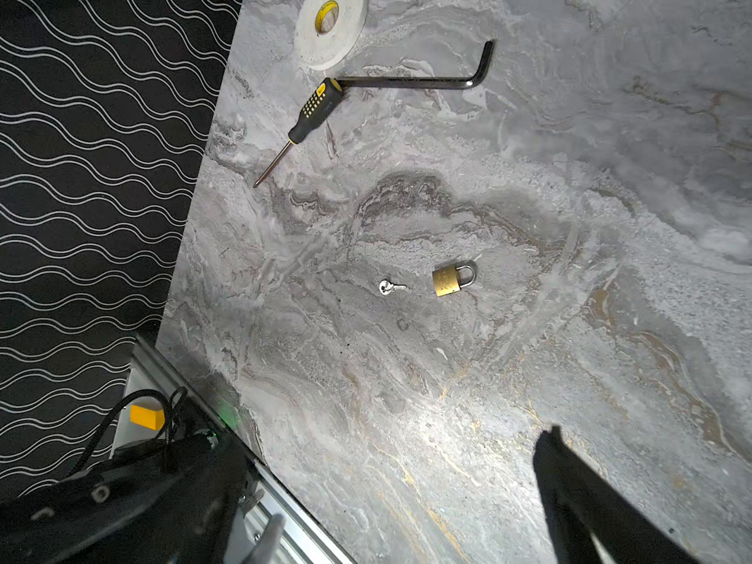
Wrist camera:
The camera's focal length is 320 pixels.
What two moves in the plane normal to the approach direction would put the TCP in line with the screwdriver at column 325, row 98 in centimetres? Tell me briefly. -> 7.3 centimeters left and 9.3 centimeters up.
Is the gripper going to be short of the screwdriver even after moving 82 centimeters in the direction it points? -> No
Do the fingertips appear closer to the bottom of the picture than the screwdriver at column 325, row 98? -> Yes.
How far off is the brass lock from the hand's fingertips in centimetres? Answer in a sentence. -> I estimate 22.3 centimeters.
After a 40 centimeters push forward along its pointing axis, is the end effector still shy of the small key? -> No
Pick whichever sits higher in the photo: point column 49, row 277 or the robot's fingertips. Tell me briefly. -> In the photo, point column 49, row 277 appears higher than the robot's fingertips.
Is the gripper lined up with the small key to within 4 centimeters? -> No
